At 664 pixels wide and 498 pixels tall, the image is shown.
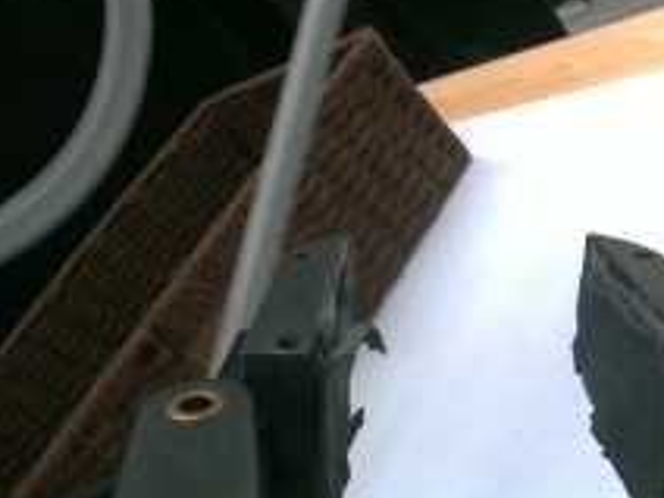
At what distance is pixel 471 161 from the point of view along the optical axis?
0.473 meters

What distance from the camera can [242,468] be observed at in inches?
2.46

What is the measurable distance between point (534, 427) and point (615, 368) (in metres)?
0.214

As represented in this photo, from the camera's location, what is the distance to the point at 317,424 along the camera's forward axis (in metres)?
0.077

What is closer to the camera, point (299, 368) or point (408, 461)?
point (299, 368)

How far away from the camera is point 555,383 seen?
297 mm

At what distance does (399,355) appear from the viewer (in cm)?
39.4

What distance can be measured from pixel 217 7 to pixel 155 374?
116.6 cm

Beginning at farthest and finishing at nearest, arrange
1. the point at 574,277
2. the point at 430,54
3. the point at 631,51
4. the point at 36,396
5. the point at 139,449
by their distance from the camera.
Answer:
the point at 430,54, the point at 36,396, the point at 631,51, the point at 574,277, the point at 139,449

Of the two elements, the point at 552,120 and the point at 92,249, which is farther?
the point at 92,249

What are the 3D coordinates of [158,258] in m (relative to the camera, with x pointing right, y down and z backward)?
(-0.149, 0.008, -0.614)

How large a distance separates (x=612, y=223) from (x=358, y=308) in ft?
0.539

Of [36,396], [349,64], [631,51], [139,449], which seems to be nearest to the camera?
[139,449]

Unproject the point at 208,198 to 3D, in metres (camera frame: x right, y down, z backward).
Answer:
(-0.110, -0.045, -0.636)

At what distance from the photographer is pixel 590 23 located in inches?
71.16

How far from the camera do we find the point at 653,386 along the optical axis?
7.9 cm

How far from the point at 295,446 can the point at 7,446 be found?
554 mm

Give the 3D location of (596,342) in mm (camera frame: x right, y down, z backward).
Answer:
(42, 15, -104)

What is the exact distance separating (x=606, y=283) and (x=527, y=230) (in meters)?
0.292

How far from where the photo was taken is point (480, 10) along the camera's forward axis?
1428mm

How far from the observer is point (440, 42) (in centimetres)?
152.0

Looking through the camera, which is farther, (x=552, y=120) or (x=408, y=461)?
(x=552, y=120)

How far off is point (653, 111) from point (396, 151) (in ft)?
0.517
